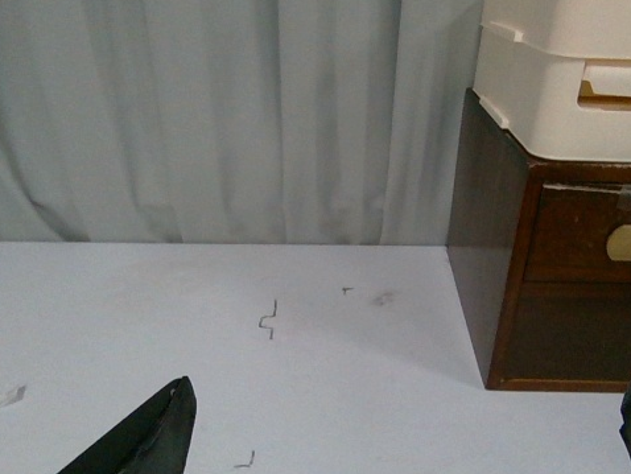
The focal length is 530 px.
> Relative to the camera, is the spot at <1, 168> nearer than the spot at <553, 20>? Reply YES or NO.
NO
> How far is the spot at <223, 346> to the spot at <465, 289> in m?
0.261 meters
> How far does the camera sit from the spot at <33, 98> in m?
0.622 meters
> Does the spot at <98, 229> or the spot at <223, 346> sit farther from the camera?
the spot at <98, 229>
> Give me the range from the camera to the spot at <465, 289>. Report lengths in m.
0.559 meters
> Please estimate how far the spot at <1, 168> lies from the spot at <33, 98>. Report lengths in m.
0.102 meters
